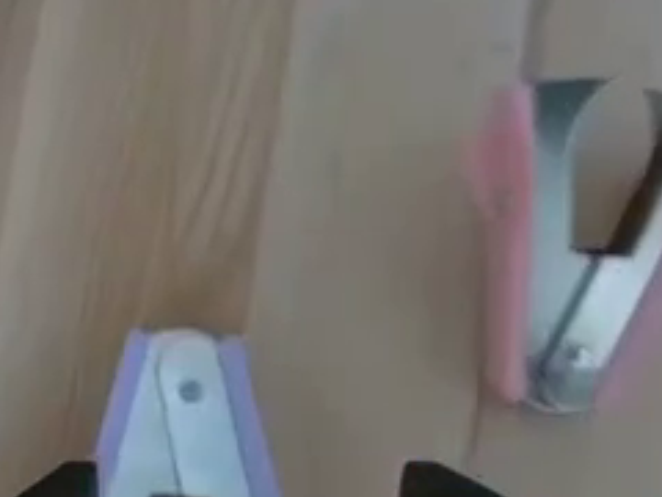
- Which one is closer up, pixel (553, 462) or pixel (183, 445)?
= pixel (183, 445)
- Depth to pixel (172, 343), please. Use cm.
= 14.1
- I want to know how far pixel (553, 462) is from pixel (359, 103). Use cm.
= 7.3
